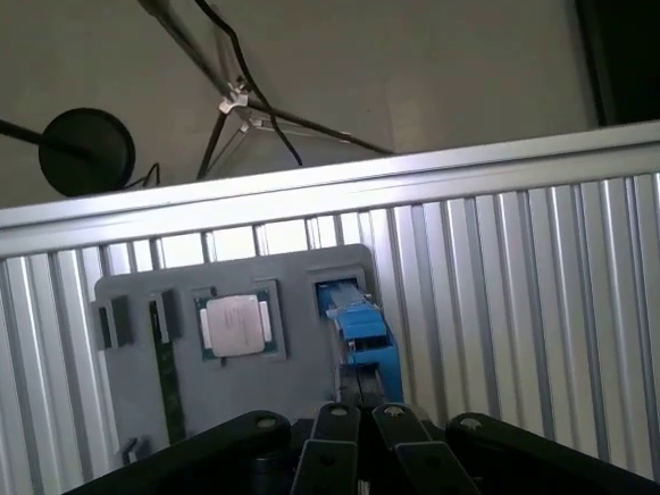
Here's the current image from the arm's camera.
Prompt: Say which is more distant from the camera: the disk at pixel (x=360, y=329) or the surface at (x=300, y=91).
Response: The surface at (x=300, y=91) is more distant.

